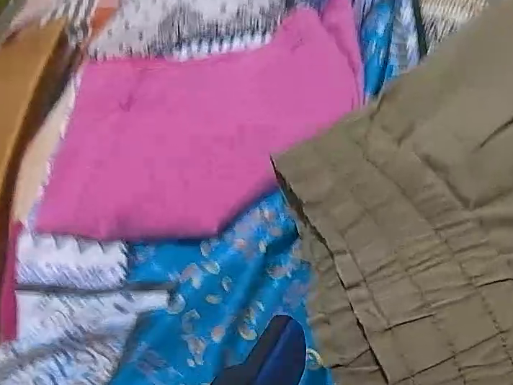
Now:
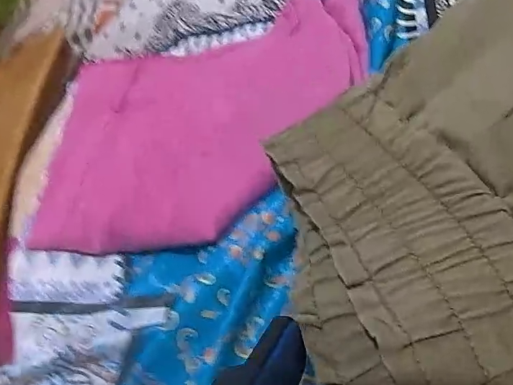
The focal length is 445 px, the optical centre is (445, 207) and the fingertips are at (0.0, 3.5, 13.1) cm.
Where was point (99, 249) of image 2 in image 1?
[104, 236]
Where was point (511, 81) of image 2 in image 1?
[488, 114]
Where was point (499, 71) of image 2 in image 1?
[479, 104]
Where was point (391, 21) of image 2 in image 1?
[385, 47]
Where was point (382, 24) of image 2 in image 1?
[377, 49]
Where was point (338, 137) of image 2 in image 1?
[340, 156]
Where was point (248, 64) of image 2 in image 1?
[251, 74]
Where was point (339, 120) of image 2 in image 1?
[340, 141]
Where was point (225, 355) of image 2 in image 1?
[229, 334]
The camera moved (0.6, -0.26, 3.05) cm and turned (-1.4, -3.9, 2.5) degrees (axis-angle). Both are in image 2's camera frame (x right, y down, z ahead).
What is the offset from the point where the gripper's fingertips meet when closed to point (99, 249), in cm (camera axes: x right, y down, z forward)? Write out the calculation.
Match in image 1: (104, 236)
Lens distortion: too large to triangulate
Estimated depth ≈ 19.7 cm
Right of the camera ≈ -19.9 cm
Down from the camera ≈ 2.4 cm
From the fingertips = (right, down, depth) - fingertips = (-19.9, 2.4, 19.7) - (0.0, 3.5, 13.1) = (-19.9, -1.1, 6.6) cm
Would the fingertips close on that exact spot? no
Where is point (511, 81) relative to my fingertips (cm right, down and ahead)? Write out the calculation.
Match in image 1: (488, 114)
Lens distortion: too large to triangulate
Estimated depth ≈ 14.5 cm
Right of the camera ≈ 2.2 cm
Down from the camera ≈ -4.3 cm
From the fingertips = (right, down, depth) - fingertips = (2.2, -4.3, 14.5) - (0.0, 3.5, 13.1) = (2.2, -7.8, 1.4) cm
Would the fingertips close on that exact spot? no
